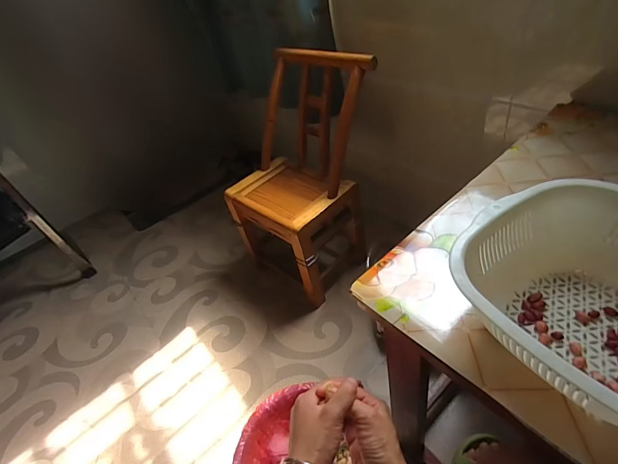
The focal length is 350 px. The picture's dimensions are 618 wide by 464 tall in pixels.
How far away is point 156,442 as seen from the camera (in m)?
1.00

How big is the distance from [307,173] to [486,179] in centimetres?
73.0

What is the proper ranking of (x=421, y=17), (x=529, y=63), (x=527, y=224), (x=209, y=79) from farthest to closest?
(x=209, y=79) > (x=421, y=17) > (x=529, y=63) > (x=527, y=224)

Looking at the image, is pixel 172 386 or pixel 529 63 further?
pixel 172 386

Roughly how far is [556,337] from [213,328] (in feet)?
3.58

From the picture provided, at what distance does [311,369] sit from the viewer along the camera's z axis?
3.514 feet

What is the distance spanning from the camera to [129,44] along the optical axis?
179.0 cm

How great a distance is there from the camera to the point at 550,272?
0.43m

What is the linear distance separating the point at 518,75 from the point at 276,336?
109.2 cm

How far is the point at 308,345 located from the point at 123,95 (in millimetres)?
1706

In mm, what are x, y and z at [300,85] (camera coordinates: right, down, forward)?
(-25, -473, 1128)

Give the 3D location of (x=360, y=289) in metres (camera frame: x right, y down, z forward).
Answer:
(0.072, 0.079, 0.476)

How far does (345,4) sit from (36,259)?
169.6 centimetres

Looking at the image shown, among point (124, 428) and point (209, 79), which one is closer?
point (124, 428)

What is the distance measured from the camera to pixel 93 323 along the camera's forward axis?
1360 mm

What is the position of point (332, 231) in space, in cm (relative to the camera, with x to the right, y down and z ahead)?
(7.9, 0.0, 113.9)

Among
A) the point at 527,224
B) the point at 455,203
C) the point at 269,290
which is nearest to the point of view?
the point at 527,224

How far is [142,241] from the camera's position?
168.1 centimetres

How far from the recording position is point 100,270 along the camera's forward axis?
161.4cm

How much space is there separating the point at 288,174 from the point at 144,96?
3.875ft

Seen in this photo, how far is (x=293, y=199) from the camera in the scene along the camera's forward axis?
1.14 metres

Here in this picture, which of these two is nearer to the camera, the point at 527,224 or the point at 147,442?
the point at 527,224

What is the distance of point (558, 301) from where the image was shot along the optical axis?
40.6 centimetres
